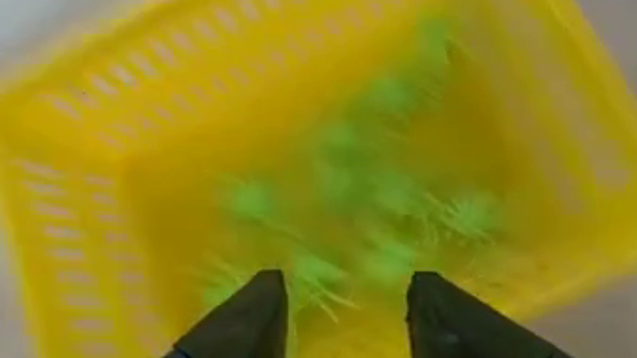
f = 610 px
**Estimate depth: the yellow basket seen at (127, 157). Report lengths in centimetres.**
21.0

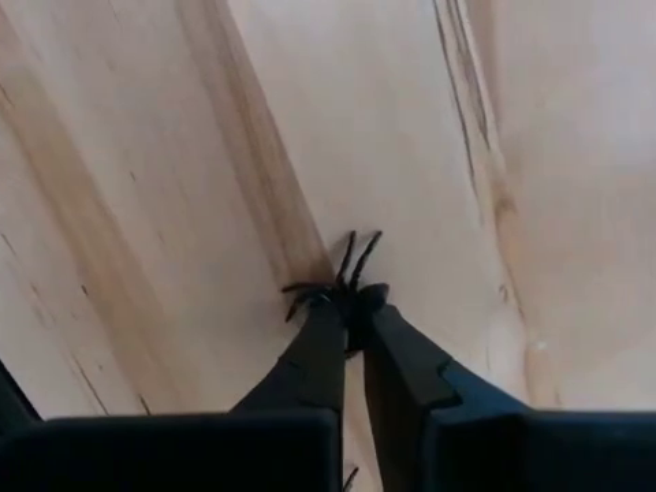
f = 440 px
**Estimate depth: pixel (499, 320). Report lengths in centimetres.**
10.3

